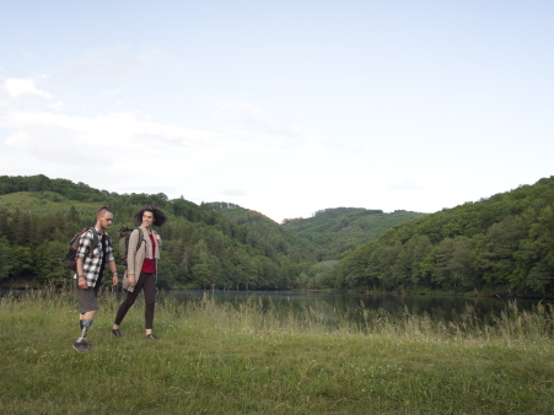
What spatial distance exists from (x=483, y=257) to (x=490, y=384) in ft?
210

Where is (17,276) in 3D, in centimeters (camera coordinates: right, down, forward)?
(-3902, 1045, 6431)

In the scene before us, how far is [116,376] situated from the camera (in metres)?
5.27

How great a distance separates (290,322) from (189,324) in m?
2.57

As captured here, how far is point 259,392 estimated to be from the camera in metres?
4.89

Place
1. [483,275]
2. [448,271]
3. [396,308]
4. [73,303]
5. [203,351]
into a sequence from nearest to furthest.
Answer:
[203,351]
[73,303]
[396,308]
[483,275]
[448,271]

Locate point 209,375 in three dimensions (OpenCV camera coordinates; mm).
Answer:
(-842, 2089, 5317)

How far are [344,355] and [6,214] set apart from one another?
77.4 meters

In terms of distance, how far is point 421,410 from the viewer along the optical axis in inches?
178

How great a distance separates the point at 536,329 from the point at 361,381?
6.31 m

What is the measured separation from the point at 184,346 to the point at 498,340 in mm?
6282

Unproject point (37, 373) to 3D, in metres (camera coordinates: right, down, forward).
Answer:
(-2.93, 2.03, 5.22)

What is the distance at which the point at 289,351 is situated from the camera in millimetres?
6656

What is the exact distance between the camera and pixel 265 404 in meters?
4.51

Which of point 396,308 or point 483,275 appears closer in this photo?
point 396,308

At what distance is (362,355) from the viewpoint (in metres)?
6.49

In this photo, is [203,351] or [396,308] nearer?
[203,351]

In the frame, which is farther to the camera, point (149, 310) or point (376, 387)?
point (149, 310)

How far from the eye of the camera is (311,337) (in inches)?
323

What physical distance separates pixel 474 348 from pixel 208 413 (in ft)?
16.2

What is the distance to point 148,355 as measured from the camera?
611 centimetres

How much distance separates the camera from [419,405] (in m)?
4.63

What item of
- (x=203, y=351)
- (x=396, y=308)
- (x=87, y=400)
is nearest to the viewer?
(x=87, y=400)
